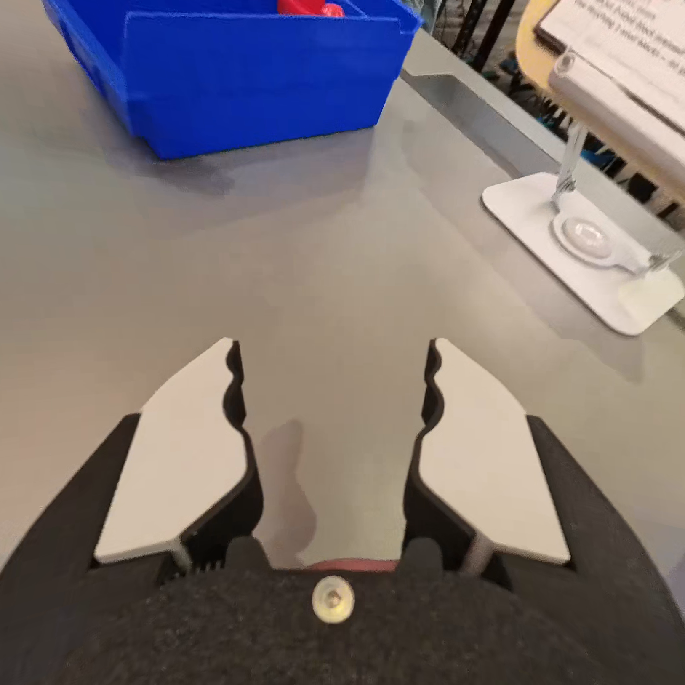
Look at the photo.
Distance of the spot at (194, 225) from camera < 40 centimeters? Yes.
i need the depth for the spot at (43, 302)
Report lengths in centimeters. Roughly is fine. 22
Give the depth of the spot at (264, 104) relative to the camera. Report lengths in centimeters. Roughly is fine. 33
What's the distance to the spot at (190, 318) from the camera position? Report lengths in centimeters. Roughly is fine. 24
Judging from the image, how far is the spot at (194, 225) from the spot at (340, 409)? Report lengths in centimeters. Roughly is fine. 19
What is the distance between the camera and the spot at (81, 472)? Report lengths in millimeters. 70
